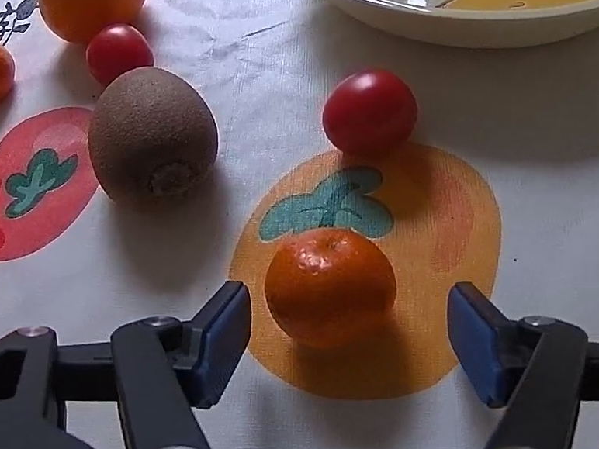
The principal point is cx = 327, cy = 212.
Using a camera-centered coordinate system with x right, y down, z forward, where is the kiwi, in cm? -6.6, -0.9, 19.4
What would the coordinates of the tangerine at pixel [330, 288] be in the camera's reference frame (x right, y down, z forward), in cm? -0.4, 3.5, 15.1
